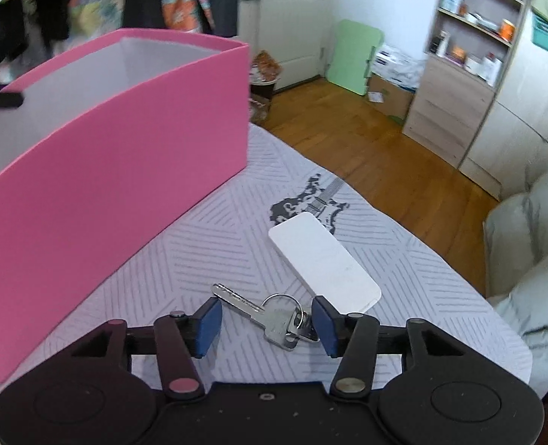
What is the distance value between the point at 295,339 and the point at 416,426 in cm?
11.9

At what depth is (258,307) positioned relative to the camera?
0.164m

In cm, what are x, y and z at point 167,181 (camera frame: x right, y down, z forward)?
(-6.8, -2.7, 16.9)

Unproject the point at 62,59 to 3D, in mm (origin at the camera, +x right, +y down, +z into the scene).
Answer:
(-212, -172, 188)

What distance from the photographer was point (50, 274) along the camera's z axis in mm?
116

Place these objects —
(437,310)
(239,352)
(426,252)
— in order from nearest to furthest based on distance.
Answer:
(239,352) → (437,310) → (426,252)

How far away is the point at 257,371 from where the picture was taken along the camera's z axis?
141 millimetres

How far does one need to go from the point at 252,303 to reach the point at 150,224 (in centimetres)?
8.5

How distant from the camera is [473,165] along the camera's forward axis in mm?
1388

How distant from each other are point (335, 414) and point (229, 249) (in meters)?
0.153

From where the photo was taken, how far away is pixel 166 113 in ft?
0.449

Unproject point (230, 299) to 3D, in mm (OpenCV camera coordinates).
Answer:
(-26, 47, 166)

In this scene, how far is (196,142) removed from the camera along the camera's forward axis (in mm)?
171

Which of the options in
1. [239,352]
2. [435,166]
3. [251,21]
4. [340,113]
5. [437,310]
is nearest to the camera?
[239,352]

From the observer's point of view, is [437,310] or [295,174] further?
[295,174]

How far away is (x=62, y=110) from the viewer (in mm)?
224

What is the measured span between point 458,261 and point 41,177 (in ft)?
4.498

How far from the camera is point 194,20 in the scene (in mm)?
794

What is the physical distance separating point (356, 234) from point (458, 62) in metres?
1.698

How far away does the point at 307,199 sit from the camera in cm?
22.4

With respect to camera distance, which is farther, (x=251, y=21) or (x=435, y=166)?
(x=435, y=166)

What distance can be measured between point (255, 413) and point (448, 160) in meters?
1.902

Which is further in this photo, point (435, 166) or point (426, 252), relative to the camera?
point (435, 166)
